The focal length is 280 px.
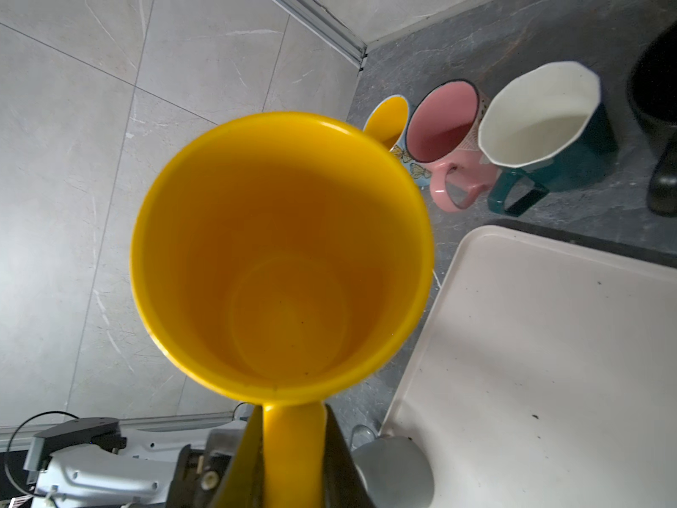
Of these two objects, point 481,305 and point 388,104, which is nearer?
point 481,305

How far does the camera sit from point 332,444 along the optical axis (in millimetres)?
69

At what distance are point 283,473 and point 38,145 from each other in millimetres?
681

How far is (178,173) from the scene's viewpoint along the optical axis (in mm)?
79

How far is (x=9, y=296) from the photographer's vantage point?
0.46 meters

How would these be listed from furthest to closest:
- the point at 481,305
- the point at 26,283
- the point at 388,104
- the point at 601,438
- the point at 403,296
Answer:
the point at 26,283, the point at 388,104, the point at 481,305, the point at 601,438, the point at 403,296

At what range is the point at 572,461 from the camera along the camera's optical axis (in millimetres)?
300

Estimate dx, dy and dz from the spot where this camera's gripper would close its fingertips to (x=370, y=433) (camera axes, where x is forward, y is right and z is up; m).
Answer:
(0.368, 0.063, -0.214)

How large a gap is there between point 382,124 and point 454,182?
5.85 inches

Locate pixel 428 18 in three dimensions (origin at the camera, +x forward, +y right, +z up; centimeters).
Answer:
(55.7, 15.9, 40.5)

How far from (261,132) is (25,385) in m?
0.82

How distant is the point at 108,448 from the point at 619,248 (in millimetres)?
570

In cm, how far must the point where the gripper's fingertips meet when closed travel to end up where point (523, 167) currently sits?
27.4

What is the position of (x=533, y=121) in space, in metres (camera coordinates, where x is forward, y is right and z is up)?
(0.310, 0.184, 0.120)

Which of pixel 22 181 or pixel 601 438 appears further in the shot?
pixel 22 181

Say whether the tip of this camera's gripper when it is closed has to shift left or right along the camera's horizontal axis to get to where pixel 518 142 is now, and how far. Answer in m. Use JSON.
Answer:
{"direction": "right", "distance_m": 0.188}

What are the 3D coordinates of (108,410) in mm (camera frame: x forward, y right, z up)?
(623, -568, -363)

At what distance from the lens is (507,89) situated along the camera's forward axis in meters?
0.29

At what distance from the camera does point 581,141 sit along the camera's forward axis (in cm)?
25.3

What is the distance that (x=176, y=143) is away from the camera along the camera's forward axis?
55.8 centimetres

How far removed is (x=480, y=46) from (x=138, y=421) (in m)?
1.02

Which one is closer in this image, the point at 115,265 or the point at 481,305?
the point at 481,305

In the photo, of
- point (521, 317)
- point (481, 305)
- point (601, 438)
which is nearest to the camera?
point (601, 438)

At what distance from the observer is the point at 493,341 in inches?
14.37

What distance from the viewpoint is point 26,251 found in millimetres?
457

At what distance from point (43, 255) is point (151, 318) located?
673 millimetres

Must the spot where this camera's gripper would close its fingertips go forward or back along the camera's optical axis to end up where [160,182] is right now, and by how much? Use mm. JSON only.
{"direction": "back", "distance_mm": 18}
